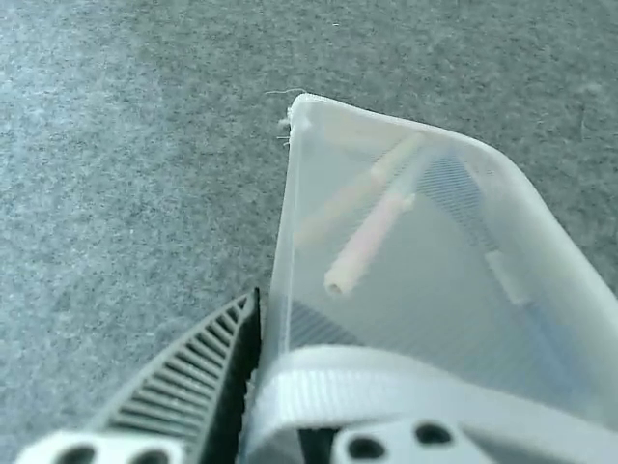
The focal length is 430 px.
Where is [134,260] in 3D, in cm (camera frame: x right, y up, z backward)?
(-9.5, -1.4, -23.9)

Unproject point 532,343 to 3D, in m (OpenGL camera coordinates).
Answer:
(0.098, -0.048, -0.192)

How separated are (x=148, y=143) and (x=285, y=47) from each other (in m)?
0.128

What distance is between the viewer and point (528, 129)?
11.84 inches

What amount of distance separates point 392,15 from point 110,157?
0.244 metres

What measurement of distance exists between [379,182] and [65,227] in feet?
0.588

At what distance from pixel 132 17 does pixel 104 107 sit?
9.5 centimetres

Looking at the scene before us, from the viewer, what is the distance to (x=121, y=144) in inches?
10.92

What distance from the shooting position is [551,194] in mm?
275

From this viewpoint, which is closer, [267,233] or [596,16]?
[267,233]

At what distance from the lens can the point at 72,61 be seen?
313mm

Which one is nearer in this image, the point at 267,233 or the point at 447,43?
the point at 267,233

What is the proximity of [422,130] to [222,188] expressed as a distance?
0.129 metres

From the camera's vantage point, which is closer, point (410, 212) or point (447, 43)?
point (410, 212)

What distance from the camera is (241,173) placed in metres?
0.270

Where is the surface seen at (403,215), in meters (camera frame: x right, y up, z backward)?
(0.050, 0.010, -0.230)

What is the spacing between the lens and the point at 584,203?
274mm

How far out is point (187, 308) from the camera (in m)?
0.227

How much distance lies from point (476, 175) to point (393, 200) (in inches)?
2.17

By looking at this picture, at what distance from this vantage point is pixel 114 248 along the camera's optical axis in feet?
0.793

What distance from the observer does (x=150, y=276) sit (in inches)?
9.23
